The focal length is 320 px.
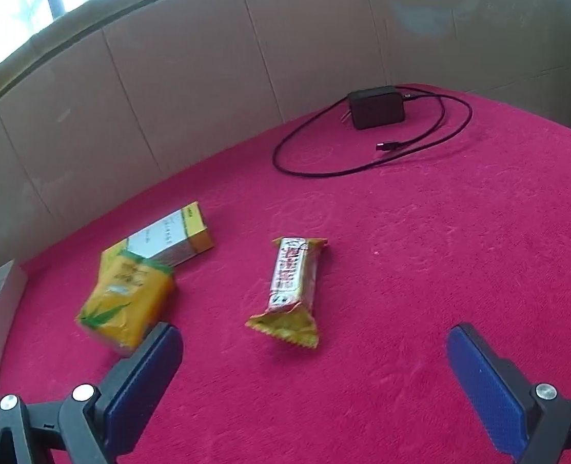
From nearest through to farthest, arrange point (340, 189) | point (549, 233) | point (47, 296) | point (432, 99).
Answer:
1. point (549, 233)
2. point (340, 189)
3. point (47, 296)
4. point (432, 99)

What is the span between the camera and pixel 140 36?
334 millimetres

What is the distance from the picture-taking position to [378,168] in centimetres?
29.5

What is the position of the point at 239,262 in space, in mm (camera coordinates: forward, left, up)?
(252, 37, -25)

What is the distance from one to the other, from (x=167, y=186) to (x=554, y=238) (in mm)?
447

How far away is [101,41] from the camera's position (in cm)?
31.7

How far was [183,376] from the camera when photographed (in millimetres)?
182

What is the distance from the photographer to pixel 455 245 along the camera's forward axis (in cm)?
19.4

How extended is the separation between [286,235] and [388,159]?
13.1cm

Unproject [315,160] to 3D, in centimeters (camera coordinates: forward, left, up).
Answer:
(34.8, -3.3, 8.1)

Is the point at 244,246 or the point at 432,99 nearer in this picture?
the point at 244,246

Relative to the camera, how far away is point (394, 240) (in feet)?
0.714

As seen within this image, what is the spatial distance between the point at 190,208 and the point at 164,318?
0.371 ft

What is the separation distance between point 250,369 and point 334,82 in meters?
0.441

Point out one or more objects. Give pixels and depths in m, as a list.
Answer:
- yellow snack bar (291, 287): 0.183 m
- yellow-and-white box (175, 239): 0.267 m
- yellow tissue pack (128, 300): 0.206 m

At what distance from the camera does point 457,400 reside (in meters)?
0.121

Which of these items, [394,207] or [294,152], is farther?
[294,152]

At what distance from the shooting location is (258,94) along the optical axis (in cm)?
43.4
